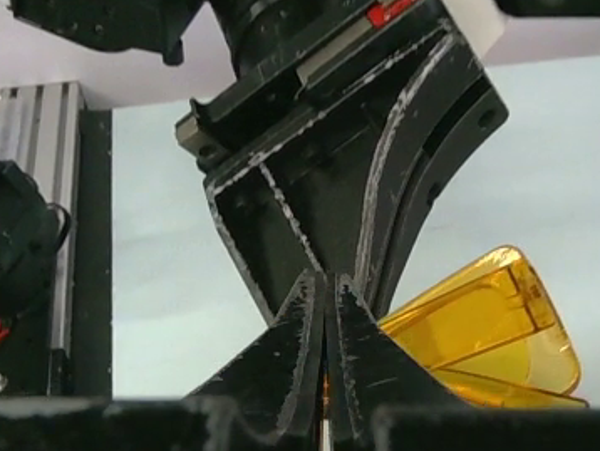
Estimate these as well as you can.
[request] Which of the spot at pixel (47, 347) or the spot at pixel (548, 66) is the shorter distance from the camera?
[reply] Pretty sure it's the spot at pixel (47, 347).
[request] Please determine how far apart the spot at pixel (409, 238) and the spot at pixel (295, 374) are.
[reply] Approximately 14.2 centimetres.
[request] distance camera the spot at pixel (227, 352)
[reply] Maybe 56.7 centimetres.
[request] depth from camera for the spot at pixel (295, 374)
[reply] It's roughly 8.8 centimetres from the lens.
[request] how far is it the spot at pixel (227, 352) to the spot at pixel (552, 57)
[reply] ~62.4 centimetres
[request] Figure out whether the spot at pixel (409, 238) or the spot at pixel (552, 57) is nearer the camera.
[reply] I'd say the spot at pixel (409, 238).
